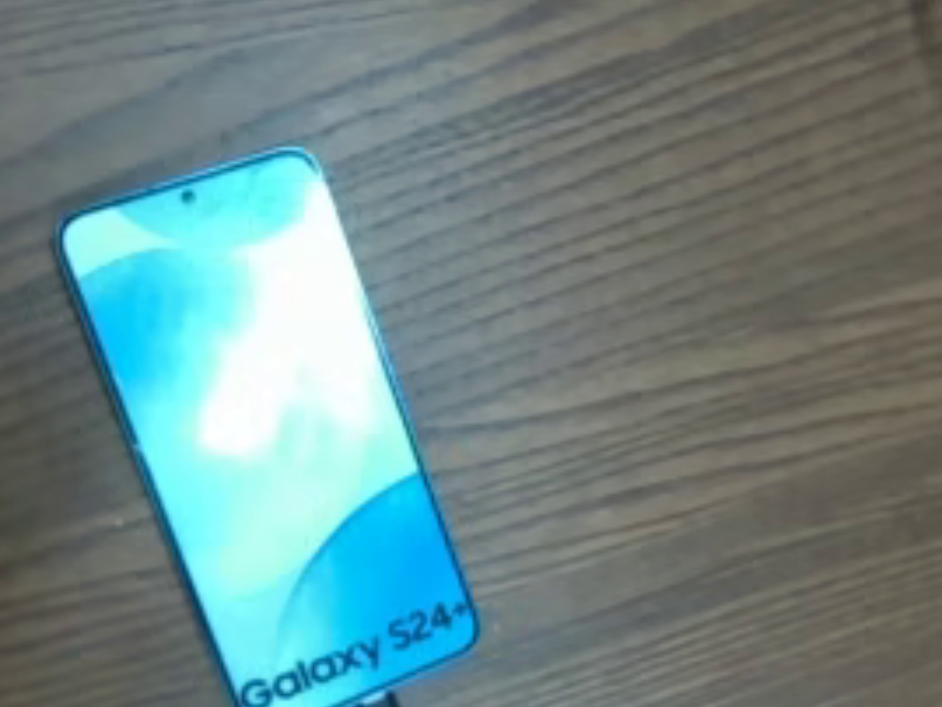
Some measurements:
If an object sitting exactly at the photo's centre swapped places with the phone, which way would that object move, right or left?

left

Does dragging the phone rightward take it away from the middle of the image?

no

